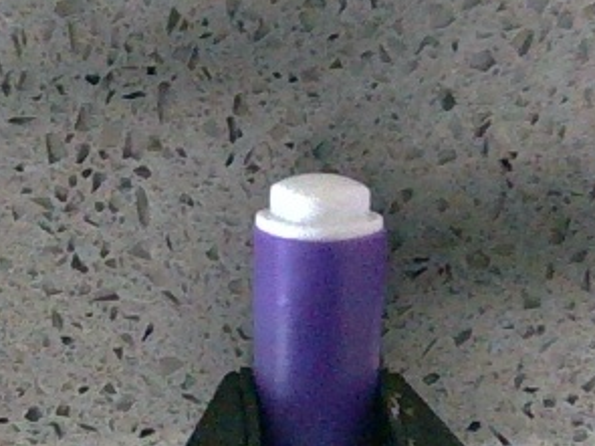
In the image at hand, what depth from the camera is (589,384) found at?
0.10 m

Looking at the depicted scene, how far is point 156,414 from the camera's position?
10.5 centimetres

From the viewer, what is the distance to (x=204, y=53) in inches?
3.83

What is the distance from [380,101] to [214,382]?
0.136ft

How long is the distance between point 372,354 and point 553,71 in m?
0.04

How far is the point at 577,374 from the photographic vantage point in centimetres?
10.4

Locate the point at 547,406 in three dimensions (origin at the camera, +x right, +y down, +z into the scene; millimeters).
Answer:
(32, 23, 105)

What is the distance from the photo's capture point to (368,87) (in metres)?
0.10

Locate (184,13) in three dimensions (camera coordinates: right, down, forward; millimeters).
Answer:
(-14, -25, 97)

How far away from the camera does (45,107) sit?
0.10 m

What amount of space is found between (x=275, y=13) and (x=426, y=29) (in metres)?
0.02

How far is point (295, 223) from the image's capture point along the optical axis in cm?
9.1

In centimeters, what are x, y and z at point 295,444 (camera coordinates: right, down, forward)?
(0.0, 2.5, 9.2)

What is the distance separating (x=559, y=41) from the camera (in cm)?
9.5

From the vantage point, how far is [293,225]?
90 millimetres

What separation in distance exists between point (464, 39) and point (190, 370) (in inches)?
2.09
